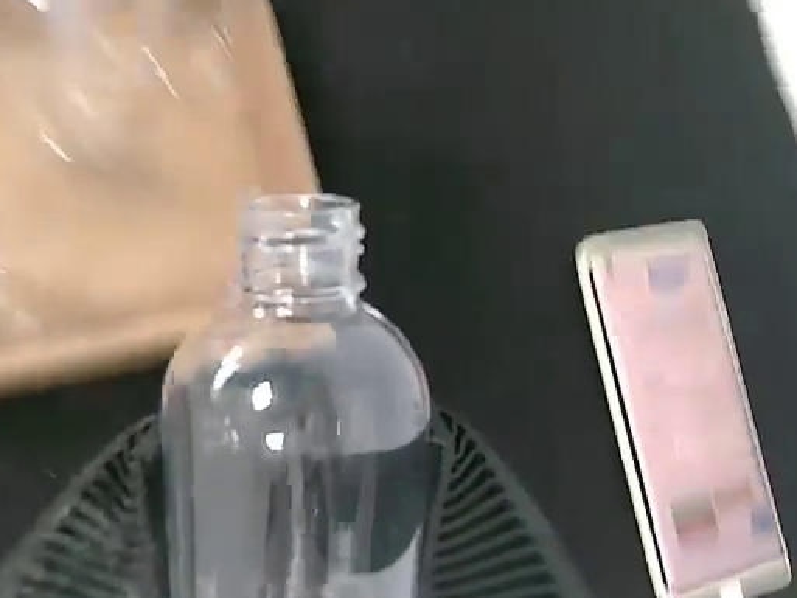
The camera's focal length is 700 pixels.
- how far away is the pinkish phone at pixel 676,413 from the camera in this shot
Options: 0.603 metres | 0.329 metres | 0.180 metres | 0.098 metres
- 0.329 metres
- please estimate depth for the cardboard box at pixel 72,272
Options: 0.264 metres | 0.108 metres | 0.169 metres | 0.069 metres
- 0.264 metres
